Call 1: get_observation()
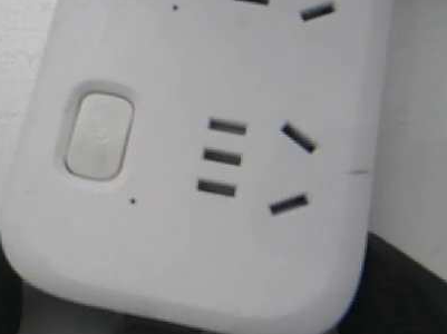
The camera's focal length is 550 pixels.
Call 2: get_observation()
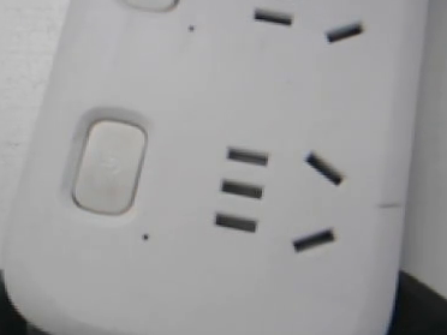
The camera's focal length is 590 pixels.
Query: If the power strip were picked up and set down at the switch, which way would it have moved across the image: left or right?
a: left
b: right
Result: a
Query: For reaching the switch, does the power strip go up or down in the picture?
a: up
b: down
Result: a
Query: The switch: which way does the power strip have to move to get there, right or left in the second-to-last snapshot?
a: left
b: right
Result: a
